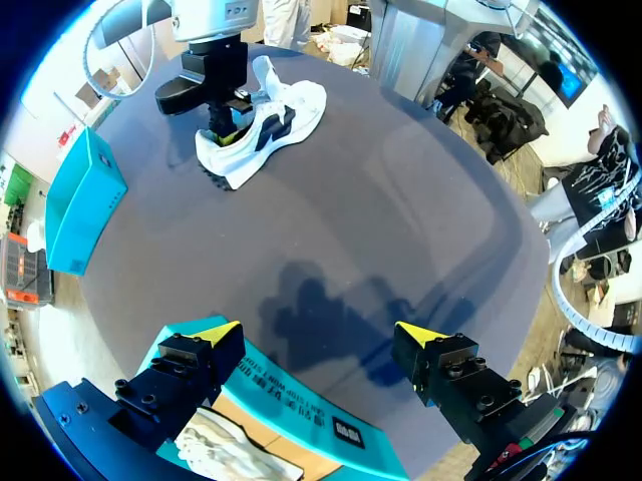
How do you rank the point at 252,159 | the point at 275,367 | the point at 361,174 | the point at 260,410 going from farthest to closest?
the point at 361,174, the point at 252,159, the point at 275,367, the point at 260,410

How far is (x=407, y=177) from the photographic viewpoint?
0.364 m

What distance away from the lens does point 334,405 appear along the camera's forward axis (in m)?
0.273

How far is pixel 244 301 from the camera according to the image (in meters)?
0.311

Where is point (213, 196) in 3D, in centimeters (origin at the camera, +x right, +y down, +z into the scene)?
(-19.5, -8.8, 34.8)

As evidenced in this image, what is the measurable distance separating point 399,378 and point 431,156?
0.434 m

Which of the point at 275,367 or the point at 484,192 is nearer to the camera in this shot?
the point at 275,367

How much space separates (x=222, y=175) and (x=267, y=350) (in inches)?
11.47

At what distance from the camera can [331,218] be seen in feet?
1.124

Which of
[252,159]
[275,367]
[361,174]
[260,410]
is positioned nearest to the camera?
[260,410]

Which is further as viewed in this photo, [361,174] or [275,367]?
[361,174]

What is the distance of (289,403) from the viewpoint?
0.672 feet

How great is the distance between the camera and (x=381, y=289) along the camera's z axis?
0.320 meters

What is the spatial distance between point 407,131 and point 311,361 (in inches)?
19.13

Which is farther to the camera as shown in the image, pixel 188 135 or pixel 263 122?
pixel 188 135

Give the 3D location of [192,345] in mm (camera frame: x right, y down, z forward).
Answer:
(-52, 41, 68)

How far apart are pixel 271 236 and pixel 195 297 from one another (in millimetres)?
170

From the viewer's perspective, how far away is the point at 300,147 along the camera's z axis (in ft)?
1.223

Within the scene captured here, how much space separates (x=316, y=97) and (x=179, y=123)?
0.363 m

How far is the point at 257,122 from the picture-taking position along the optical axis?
273mm

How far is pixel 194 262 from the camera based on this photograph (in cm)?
32.2

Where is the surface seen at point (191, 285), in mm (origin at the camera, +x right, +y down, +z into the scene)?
(-221, 69, 313)

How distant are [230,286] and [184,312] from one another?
0.107 meters
